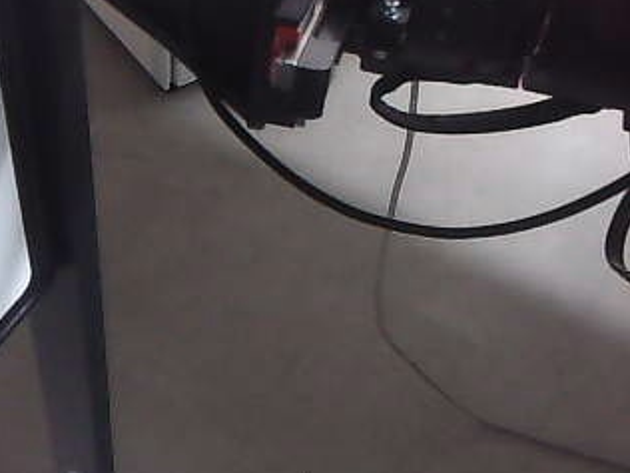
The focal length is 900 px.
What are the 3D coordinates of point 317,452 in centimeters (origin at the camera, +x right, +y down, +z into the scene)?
(0.3, 25.3, 107.9)

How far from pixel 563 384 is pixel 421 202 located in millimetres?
327

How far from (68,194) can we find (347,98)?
110.6 cm

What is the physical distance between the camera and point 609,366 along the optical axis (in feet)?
3.971

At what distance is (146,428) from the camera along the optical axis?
3.492 feet

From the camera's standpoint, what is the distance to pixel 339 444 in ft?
3.580

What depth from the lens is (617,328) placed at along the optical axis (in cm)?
124.9

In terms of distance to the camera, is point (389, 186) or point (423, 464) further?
point (389, 186)

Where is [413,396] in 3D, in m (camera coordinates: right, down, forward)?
(0.121, 0.197, 1.145)

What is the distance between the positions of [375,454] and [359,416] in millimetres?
51

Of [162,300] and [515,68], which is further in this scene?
[162,300]

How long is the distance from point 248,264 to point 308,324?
12.3cm

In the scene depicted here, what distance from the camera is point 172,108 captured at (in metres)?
1.419

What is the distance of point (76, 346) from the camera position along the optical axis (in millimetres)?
496

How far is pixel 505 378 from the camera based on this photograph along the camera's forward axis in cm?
118.0

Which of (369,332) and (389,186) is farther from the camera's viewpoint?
(389,186)

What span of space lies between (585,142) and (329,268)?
0.501 metres

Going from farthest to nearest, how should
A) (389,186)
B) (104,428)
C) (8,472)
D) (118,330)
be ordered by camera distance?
1. (389,186)
2. (118,330)
3. (8,472)
4. (104,428)

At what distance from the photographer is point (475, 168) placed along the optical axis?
141.2cm

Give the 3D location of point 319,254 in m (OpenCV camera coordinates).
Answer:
(0.007, 0.025, 1.267)

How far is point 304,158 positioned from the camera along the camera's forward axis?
138.2 cm

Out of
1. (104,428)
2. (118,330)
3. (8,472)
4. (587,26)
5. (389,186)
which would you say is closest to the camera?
(587,26)

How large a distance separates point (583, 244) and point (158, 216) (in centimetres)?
60.8
